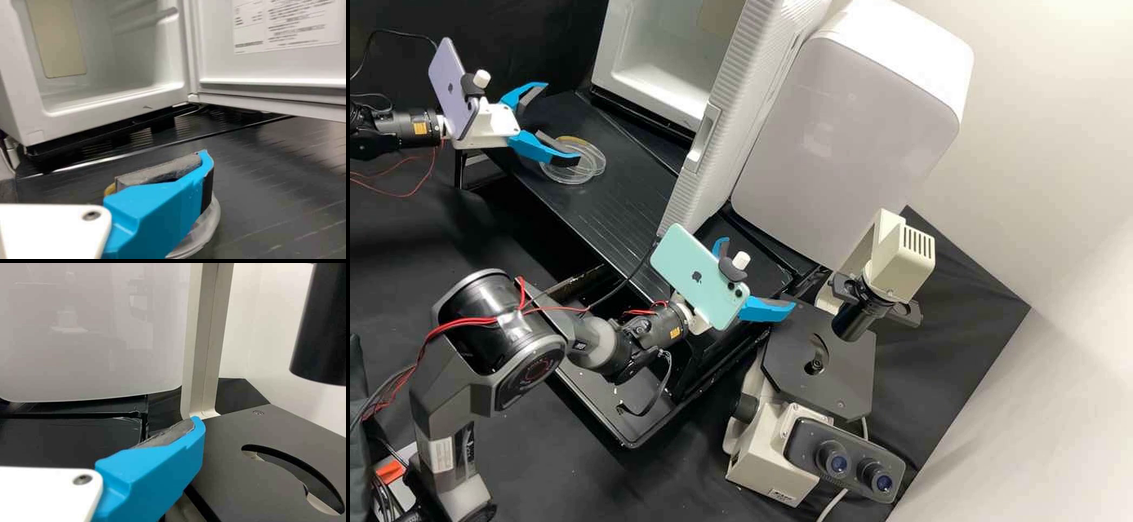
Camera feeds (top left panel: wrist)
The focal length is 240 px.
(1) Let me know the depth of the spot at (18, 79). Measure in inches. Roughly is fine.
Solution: 12 in
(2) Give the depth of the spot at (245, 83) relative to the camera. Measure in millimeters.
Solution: 374 mm
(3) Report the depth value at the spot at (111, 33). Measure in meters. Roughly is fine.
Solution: 0.69 m
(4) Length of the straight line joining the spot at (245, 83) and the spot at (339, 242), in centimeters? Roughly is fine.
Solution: 26 cm
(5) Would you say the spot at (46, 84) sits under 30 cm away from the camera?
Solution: no
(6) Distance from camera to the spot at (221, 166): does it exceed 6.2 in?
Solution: yes
